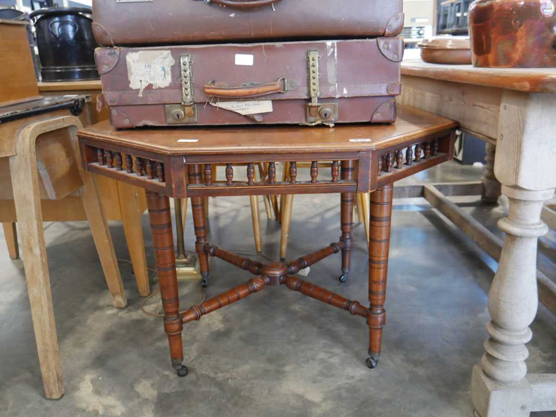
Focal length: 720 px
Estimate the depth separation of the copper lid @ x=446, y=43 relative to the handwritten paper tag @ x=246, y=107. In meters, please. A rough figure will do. 0.4
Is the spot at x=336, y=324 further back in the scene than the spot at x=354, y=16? Yep.
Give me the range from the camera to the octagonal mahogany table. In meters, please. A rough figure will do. 1.5
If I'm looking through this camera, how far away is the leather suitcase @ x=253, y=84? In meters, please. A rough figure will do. 1.7
